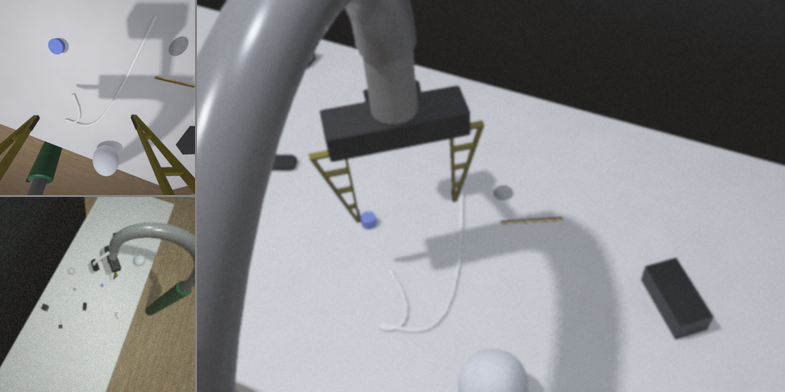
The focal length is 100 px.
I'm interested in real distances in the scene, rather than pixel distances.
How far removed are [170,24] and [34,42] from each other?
7.11 inches

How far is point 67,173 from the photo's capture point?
188.2cm

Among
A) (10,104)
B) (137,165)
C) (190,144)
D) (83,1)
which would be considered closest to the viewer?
(83,1)

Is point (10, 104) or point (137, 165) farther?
point (137, 165)

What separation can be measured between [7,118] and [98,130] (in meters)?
0.20

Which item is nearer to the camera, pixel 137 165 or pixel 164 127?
pixel 164 127

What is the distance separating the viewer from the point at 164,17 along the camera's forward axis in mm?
121

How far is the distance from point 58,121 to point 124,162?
0.28 meters

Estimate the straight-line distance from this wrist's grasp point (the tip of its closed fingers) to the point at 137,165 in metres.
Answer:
0.36

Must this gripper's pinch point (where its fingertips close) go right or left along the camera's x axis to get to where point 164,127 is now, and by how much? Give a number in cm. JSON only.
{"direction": "right", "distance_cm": 17.6}

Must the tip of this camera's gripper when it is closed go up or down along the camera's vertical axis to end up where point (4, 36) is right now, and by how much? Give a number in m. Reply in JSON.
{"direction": "up", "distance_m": 0.101}

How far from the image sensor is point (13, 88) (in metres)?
0.17

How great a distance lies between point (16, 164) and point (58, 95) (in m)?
2.25

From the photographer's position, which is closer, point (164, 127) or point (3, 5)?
point (3, 5)

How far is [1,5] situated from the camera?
0.11 metres

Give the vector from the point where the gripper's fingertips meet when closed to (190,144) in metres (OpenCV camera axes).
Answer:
(0.235, 0.093, 0.128)

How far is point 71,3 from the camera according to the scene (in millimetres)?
113

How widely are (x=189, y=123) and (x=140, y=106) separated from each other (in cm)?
13.8

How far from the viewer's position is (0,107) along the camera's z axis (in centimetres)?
19.5

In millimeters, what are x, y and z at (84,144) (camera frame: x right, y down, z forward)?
(-36, 132, 272)

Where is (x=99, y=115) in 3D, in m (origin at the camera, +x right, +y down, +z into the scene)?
(0.005, 0.039, 0.212)

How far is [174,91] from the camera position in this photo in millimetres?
180

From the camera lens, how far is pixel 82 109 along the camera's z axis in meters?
0.20

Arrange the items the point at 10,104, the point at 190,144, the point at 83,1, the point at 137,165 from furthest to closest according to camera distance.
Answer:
1. the point at 137,165
2. the point at 190,144
3. the point at 10,104
4. the point at 83,1

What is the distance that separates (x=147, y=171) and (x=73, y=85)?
0.44m

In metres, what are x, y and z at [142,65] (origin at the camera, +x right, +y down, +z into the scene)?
(0.071, -0.051, 0.153)

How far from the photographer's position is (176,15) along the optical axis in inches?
4.74
